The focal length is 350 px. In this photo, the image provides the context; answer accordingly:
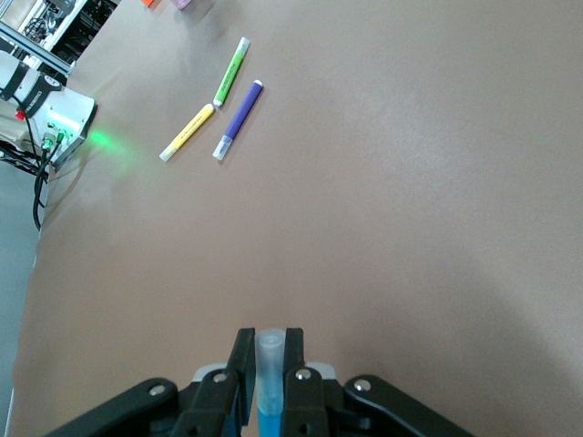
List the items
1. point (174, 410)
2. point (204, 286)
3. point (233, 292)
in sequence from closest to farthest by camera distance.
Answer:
1. point (174, 410)
2. point (233, 292)
3. point (204, 286)

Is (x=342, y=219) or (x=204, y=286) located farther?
(x=204, y=286)

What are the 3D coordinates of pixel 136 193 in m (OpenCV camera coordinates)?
(-0.297, -0.050, 0.662)

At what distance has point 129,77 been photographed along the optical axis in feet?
3.161

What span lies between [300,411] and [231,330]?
0.310 metres

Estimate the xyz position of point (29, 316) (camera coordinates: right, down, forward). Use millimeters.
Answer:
(-568, 208, 751)

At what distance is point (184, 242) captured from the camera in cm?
50.5

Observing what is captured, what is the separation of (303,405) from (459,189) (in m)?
0.251

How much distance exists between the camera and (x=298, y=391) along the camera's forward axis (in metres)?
0.108

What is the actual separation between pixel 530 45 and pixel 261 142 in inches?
12.24

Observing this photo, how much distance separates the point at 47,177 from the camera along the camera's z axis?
1.072 m

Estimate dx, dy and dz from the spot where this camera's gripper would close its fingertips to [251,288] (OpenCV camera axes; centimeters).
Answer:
(-3.6, 1.6, 23.0)

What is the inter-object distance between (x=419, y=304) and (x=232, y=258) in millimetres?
232

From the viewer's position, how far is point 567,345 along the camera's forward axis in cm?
21.7

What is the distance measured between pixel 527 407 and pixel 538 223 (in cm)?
12.3

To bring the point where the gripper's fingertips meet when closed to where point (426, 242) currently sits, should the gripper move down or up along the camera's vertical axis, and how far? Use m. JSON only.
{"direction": "up", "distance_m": 0.041}

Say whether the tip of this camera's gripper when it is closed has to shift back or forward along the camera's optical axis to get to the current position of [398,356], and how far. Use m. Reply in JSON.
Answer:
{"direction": "forward", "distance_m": 0.110}

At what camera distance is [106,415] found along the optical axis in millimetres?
97

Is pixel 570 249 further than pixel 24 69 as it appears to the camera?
No

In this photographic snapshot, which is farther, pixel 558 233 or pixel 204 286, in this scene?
pixel 204 286

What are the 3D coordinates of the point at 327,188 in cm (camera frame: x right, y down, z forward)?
(3.7, -3.4, 38.2)

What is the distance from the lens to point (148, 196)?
0.629 metres

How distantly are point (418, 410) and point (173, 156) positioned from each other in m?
0.607

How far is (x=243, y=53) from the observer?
1.976ft

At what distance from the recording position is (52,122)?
0.946 m

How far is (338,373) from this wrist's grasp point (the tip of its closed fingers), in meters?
0.159

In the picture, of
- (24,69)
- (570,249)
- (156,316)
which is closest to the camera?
(570,249)
